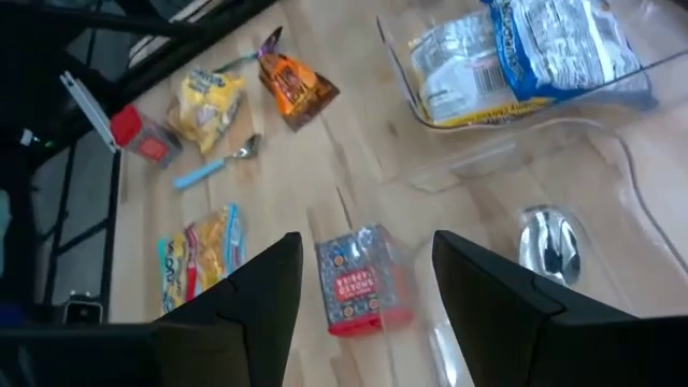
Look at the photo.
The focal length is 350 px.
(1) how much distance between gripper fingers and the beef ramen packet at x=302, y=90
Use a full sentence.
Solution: The Euclidean distance from the gripper fingertips to the beef ramen packet at x=302, y=90 is 0.389 m.
